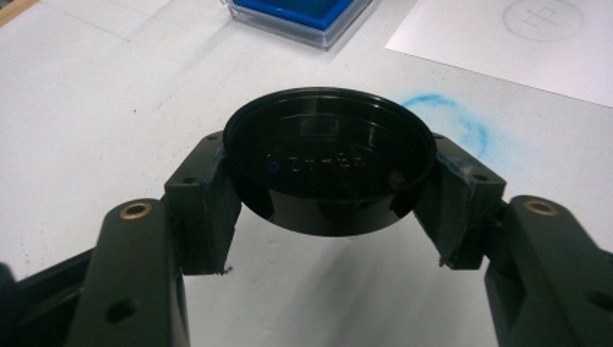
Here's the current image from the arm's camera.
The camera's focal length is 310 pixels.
Verify: point (391, 45) has smaller depth from the camera than point (107, 61). yep
Could you estimate how far point (584, 65) is from the camera, in mm? roughly 161 mm
How far back from the lens is point (230, 93), in mm? roughly 197 mm
Is point (451, 41) more distant from the camera than 100 mm? yep
how far away is point (451, 41) from point (230, 93)
[mm] roughly 138 mm
Report the depth value at point (149, 152). [mm] roughly 184 mm
